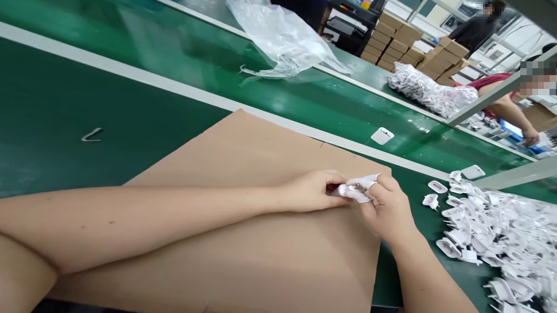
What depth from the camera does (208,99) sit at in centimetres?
43.7

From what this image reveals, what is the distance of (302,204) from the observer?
9.70 inches

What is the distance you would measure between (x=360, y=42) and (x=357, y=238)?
3073mm

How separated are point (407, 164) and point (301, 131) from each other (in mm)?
296

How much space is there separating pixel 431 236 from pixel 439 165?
29.1 centimetres

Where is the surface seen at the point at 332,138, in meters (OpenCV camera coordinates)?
(0.124, -0.057, 0.409)

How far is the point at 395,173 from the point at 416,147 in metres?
0.197

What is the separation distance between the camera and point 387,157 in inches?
15.54

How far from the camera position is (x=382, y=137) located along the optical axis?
422mm

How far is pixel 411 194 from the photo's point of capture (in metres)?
0.346

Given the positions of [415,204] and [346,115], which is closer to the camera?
[415,204]

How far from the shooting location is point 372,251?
0.811 ft

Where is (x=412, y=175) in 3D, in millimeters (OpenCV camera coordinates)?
(333, 61, 373)

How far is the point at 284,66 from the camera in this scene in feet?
1.945

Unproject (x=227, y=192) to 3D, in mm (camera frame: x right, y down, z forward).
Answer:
(-56, 57, 243)

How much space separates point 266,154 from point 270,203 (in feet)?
0.502

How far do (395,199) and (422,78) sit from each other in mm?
789

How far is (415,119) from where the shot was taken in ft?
2.367

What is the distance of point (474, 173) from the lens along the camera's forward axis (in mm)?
385
